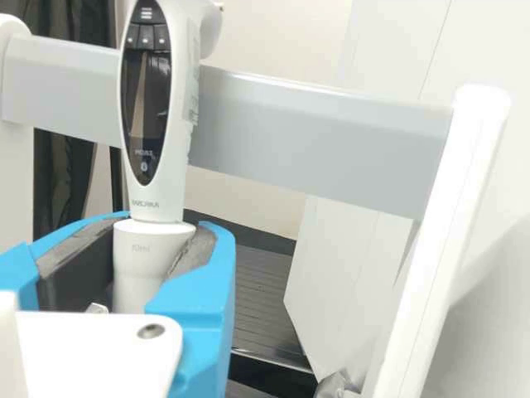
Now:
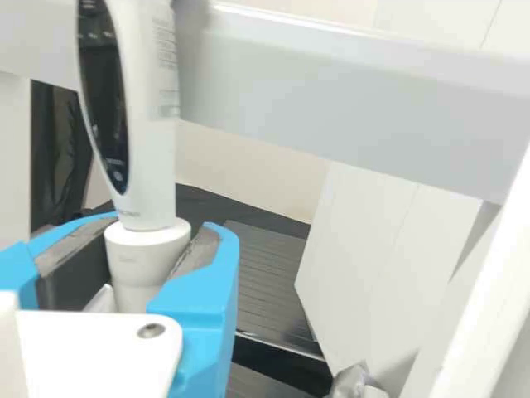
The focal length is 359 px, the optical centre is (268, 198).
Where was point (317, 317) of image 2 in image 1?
[305, 331]
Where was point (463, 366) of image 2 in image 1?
[402, 357]
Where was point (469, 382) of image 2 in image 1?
[409, 370]
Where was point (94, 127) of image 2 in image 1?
moved
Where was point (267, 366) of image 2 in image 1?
[261, 382]
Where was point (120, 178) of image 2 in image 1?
moved
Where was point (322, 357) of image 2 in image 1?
[310, 370]
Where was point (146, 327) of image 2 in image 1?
on the gripper
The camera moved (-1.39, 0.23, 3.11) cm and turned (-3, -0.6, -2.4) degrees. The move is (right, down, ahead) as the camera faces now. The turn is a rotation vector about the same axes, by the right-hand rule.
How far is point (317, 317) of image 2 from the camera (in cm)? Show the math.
Same point in image 1: (305, 331)
Lens distortion: small
Corrected for the turn = (305, 331) rotated by (3, 0.6, 2.4) degrees = (303, 312)
Parallax in x = 303 − 317 = -14 px
Pixels from centre = 303 − 268 = 35 px
Depth = (focal length × move right − pixels from centre × move ahead) ÷ parallax = (359 × (-1.39) − 35 × 3.11) ÷ (-14) = (-499.01 − 108.85) ÷ (-14) = -607.86 ÷ (-14) = 43.4 cm
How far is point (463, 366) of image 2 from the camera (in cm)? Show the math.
Same point in image 1: (402, 357)
Lens distortion: small
Corrected for the turn = (402, 357) rotated by (3, 0.6, 2.4) degrees = (397, 341)
Parallax in x = 397 − 463 = -66 px
Pixels from centre = 397 − 268 = 129 px
Depth = (focal length × move right − pixels from centre × move ahead) ÷ parallax = (359 × (-1.39) − 129 × 3.11) ÷ (-66) = (-499.01 − 401.19) ÷ (-66) = -900.2 ÷ (-66) = 13.6 cm
